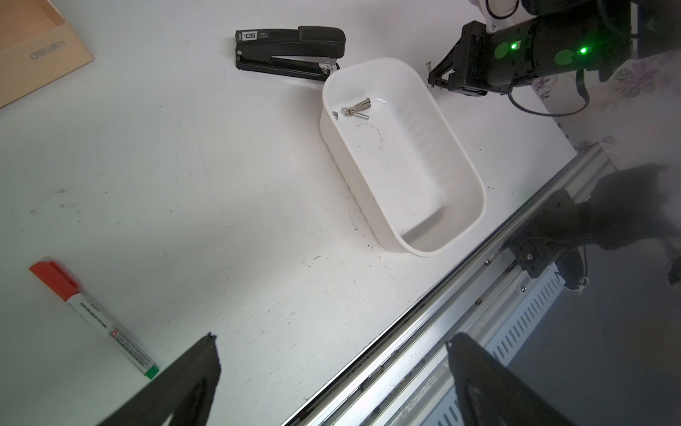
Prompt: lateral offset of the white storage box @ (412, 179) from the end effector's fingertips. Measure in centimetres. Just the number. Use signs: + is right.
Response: 11.7

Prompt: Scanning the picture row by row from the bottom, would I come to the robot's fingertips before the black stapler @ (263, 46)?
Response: yes

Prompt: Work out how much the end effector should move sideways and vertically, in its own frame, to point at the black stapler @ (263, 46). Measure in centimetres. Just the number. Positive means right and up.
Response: -9.7, 12.6

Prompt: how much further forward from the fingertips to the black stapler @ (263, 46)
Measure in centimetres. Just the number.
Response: 31.0

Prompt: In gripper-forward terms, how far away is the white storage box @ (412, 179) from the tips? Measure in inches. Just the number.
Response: 11.3

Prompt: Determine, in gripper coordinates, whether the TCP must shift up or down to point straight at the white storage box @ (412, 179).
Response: down

